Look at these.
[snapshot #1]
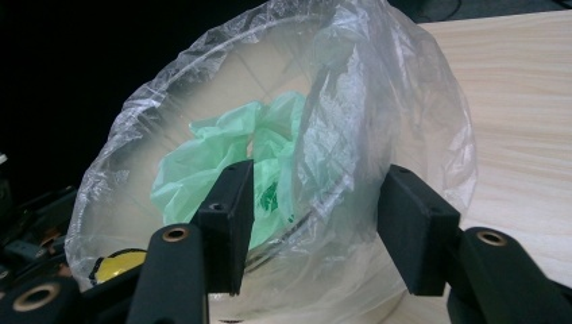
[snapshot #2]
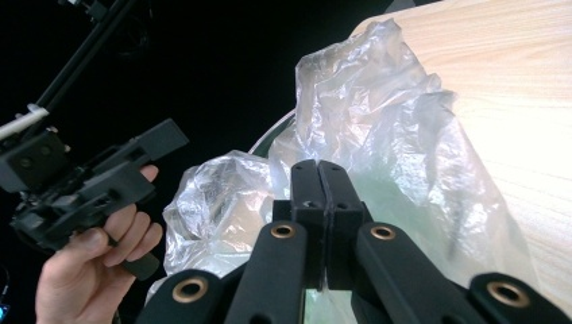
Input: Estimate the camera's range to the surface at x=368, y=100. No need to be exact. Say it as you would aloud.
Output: Sixteen centimetres.
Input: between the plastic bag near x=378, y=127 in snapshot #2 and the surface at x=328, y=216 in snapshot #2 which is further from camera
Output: The plastic bag near x=378, y=127 in snapshot #2.
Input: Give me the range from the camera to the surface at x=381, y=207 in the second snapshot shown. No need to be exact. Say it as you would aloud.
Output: Fourteen centimetres.
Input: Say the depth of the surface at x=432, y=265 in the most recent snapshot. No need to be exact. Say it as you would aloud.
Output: Six centimetres.
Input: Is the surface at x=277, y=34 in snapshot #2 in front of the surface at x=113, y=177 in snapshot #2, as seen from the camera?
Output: No.
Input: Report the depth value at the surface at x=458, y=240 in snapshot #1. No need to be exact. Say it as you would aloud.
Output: Seven centimetres.
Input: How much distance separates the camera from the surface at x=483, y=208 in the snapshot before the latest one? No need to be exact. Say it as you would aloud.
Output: Twenty-one centimetres.
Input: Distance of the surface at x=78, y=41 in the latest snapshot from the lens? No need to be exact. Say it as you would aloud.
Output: Eighty centimetres.
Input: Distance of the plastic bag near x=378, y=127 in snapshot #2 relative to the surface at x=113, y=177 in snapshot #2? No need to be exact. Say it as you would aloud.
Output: Sixteen centimetres.
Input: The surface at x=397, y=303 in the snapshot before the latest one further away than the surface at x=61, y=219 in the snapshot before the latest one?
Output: No.
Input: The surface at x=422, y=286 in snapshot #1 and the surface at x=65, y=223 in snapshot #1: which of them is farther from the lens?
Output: The surface at x=65, y=223 in snapshot #1.
